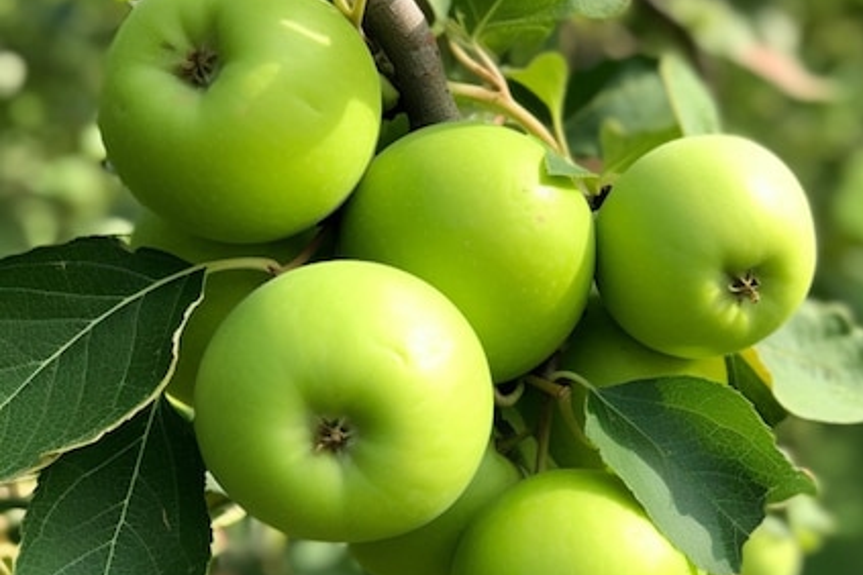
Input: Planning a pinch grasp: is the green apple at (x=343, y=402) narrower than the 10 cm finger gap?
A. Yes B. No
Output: A.
